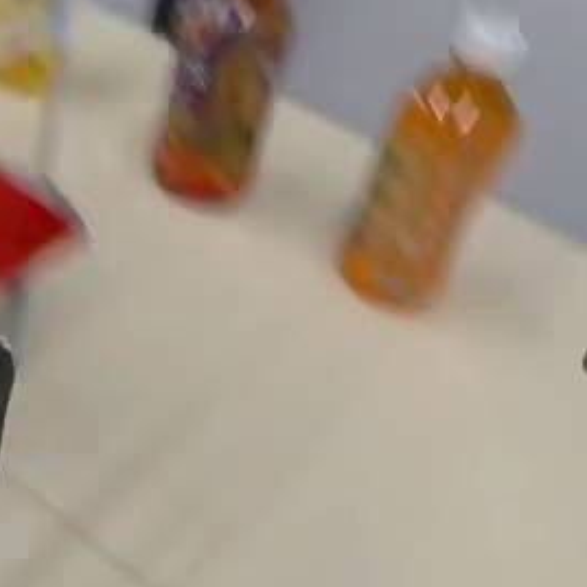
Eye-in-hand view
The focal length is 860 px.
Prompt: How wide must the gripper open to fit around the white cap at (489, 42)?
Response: 0.034m

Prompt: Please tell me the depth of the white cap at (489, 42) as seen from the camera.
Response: 0.406m

